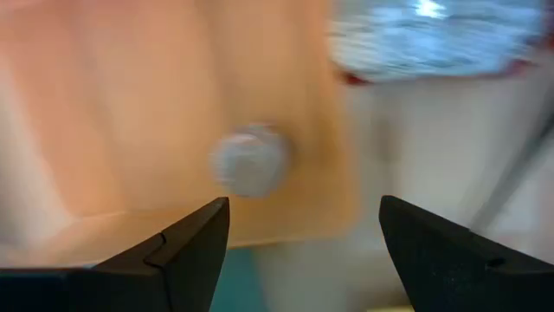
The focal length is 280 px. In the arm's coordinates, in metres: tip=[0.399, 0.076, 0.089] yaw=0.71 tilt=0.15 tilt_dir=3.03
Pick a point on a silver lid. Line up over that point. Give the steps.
Silver lid: at (250, 160)
Spot straight below the gripper: (308, 152)
Gap right in the image ≈ -0.030 m
Gap up in the image ≈ 0.008 m (measured in the arm's xy plane; from this camera angle, the point appears below the landing spot)
Image right, in the arm's axes = (cos(yaw), sin(yaw)) = (cos(0.71), sin(0.71)) = (0.758, 0.652)
Image up, in the arm's axes = (-sin(yaw), cos(yaw)) = (-0.652, 0.758)
Move = gap right × image right + gap up × image up = -0.030 × (0.758, 0.652) + 0.008 × (-0.652, 0.758) = (-0.028, -0.013) m
Target = tip + move = (0.399, 0.076) + (-0.028, -0.013) = (0.371, 0.063) m
Length of the move = √((-0.028)² + (-0.013)²) = 0.031 m
Lined up before moving (within 0.02 m)? 0.031 ≥ 0.02, so no
